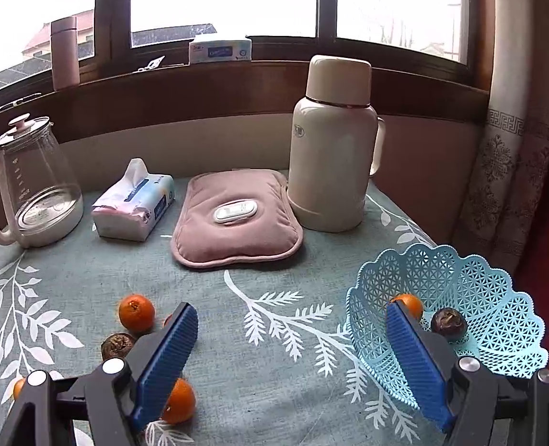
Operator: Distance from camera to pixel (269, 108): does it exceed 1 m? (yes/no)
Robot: no
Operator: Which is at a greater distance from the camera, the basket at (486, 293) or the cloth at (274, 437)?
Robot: basket
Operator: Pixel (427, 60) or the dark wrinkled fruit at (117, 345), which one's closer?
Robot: dark wrinkled fruit at (117, 345)
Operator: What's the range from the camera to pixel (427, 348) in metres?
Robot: 0.079
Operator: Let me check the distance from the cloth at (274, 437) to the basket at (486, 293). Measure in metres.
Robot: 0.275
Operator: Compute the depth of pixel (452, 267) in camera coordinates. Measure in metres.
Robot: 0.300
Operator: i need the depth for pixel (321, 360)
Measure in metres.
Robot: 0.252
